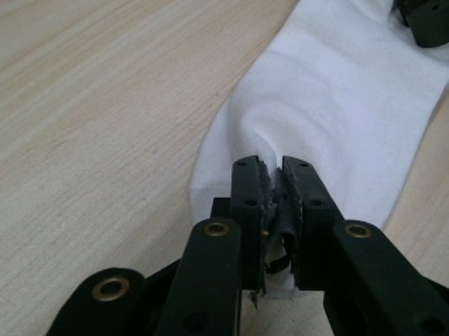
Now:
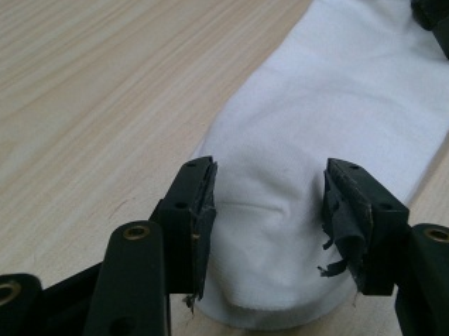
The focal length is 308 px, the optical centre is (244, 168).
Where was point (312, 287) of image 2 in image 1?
hidden
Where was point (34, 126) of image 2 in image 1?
out of view
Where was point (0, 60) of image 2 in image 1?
out of view
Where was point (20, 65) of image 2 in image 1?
out of view
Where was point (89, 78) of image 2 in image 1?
[36, 15]
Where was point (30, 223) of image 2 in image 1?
out of view
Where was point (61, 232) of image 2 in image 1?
out of view
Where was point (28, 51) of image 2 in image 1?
out of view
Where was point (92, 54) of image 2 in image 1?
out of view
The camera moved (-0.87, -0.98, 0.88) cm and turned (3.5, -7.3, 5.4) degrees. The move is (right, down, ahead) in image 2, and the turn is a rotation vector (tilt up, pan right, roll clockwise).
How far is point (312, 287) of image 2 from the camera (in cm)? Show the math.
In image 1: hidden, so can't triangulate
Depth ~ 8.5 cm
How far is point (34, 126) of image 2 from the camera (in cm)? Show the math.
In image 1: out of view, so can't triangulate
Depth ~ 13.5 cm
